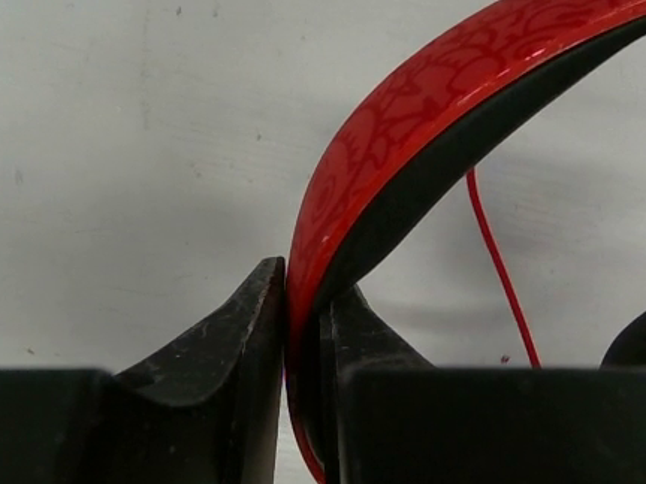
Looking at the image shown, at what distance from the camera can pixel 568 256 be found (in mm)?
295

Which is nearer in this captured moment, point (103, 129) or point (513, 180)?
point (103, 129)

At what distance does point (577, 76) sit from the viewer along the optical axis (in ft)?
0.309

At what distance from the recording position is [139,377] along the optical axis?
7.6 cm

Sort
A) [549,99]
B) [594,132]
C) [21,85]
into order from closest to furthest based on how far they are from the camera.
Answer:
[549,99] < [21,85] < [594,132]

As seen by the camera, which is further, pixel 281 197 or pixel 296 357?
pixel 281 197

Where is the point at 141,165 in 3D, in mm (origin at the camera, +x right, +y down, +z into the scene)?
(-85, -36, 272)

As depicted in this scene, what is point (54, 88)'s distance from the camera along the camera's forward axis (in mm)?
267

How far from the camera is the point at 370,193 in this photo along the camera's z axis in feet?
0.329

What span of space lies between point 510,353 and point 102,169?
21.6 centimetres

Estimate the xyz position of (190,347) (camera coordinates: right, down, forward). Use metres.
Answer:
(-0.019, 0.015, 0.087)

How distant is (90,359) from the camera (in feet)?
0.902

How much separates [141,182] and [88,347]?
0.080 metres

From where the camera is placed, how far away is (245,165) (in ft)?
0.909

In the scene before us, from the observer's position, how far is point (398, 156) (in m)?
0.097

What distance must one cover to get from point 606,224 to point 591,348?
0.208 feet

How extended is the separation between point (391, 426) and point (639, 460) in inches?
0.54

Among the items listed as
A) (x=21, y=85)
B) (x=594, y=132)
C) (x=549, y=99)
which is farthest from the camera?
(x=594, y=132)

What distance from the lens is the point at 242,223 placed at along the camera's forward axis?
278 millimetres

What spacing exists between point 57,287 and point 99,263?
0.071 feet

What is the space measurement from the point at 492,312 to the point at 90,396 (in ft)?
0.908

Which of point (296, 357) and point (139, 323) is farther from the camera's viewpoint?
point (139, 323)

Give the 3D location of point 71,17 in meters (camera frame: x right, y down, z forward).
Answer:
(-0.117, -0.104, 0.265)
